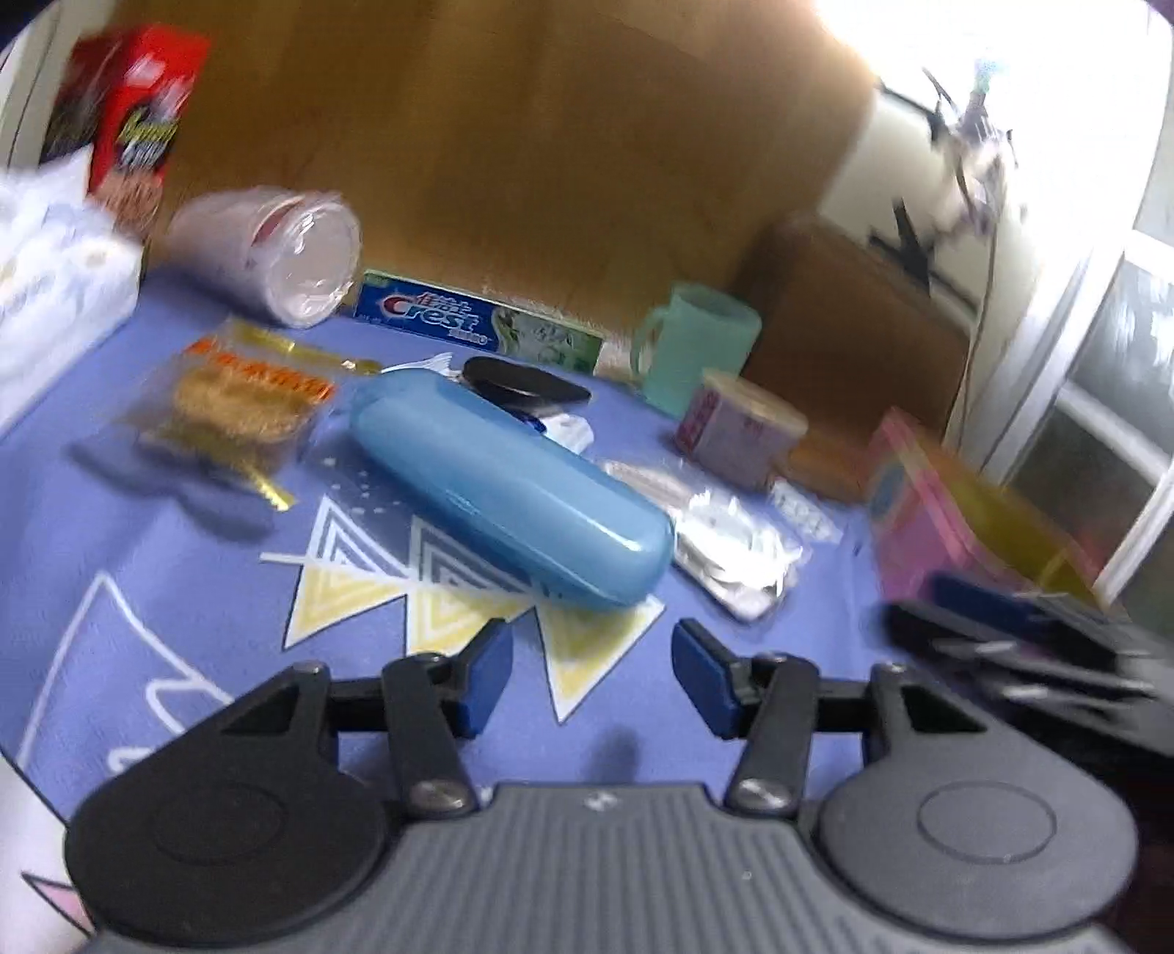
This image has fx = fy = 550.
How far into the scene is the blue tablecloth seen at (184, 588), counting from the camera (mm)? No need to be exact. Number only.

126

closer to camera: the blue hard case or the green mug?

blue hard case

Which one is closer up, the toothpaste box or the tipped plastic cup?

tipped plastic cup

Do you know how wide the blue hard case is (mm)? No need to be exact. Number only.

53

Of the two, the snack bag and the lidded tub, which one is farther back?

lidded tub

